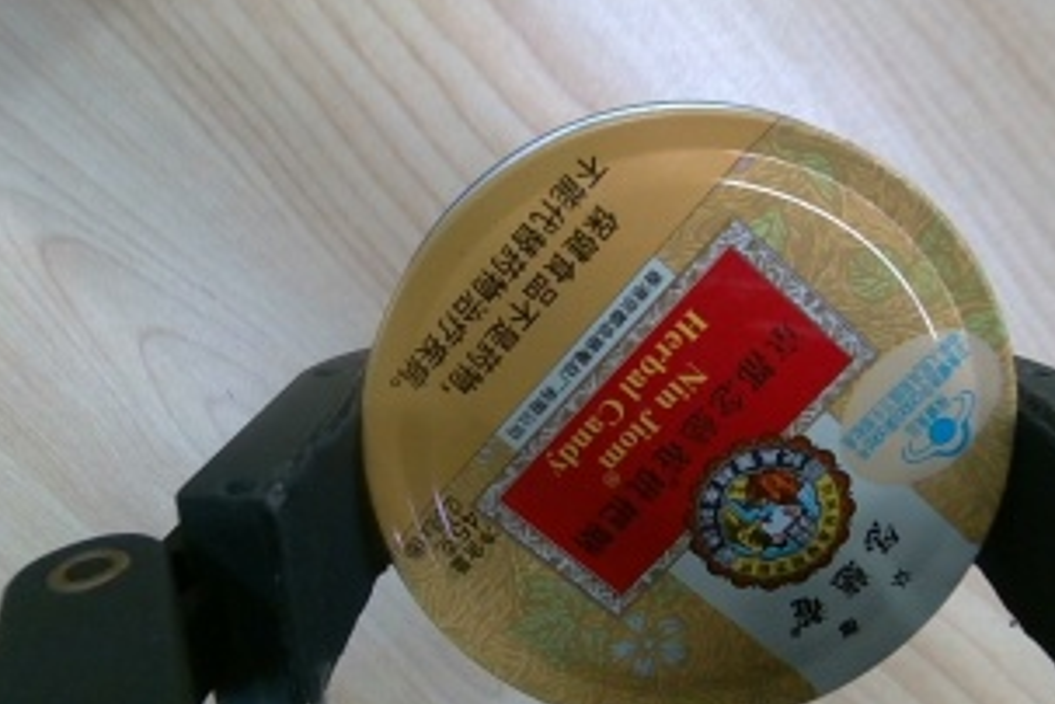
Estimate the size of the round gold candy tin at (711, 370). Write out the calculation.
True size ≈ 6.6 cm
Edge pixels: (546, 701), (828, 137)
Size in the image = √((828 - 546)² + (701 - 137)²) = 631 px
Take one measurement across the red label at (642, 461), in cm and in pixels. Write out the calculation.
True size ≈ 3.5 cm
Edge pixels: (561, 549), (790, 304)
Size in the image = √((790 - 561)² + (549 - 304)²) = 335 px
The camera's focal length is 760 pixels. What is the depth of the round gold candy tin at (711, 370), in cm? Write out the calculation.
Depth = focal length × true size / size in the image = 760 × 6.6 / 631 = 7.9 cm
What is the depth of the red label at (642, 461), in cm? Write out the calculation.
Depth = focal length × true size / size in the image = 760 × 3.5 / 335 = 7.9 cm
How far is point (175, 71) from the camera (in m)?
0.165
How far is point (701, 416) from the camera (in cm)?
7.7
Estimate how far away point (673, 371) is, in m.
0.076
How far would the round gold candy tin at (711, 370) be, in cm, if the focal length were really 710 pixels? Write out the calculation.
Depth = focal length × true size / size in the image = 710 × 6.6 / 631 = 7.4 cm
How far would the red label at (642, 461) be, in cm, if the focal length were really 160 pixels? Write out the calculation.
Depth = focal length × true size / size in the image = 160 × 3.5 / 335 = 1.7 cm
